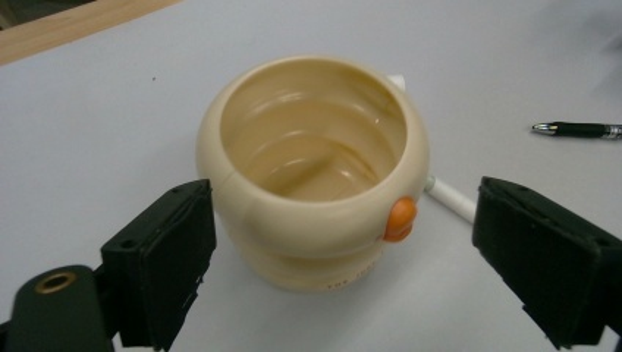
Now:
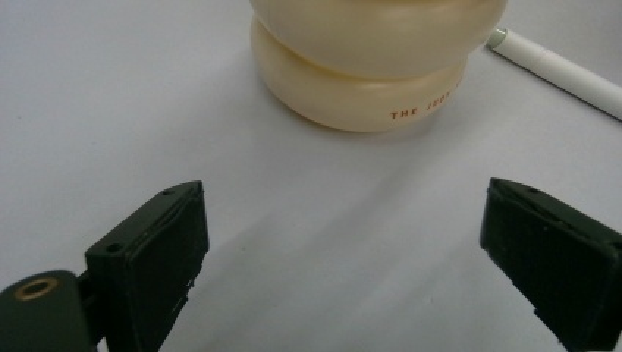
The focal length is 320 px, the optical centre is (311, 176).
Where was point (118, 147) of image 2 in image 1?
hidden
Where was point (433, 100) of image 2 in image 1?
[360, 272]
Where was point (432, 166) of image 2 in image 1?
[366, 313]
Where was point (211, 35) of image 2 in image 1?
hidden
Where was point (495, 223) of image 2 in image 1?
on the gripper
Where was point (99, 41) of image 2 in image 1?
[111, 204]
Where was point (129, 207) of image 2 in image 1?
out of view
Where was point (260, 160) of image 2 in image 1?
[232, 314]
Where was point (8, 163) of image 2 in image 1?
hidden
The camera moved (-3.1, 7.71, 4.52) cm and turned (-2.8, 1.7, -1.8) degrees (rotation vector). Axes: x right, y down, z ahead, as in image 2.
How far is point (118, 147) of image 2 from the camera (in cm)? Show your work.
Match in image 1: hidden, so can't triangulate
Depth by eye ≈ 14.1 cm
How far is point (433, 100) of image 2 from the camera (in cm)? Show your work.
Match in image 1: (360, 272)
Lens distortion: small
Without the rotation = (360, 272) rotated by (2.8, -1.7, 1.8) degrees = (347, 256)
Parallax in y = 256 − 100 = 156 px
Pixels from centre = 256 − 176 = 80 px
Depth = (focal length × move down − pixels from centre × move ahead) ÷ parallax = (320 × 7.71 − 80 × 4.52) ÷ 156 = (2467.2 − 361.6) ÷ 156 = 2105.6 ÷ 156 = 13.5 cm
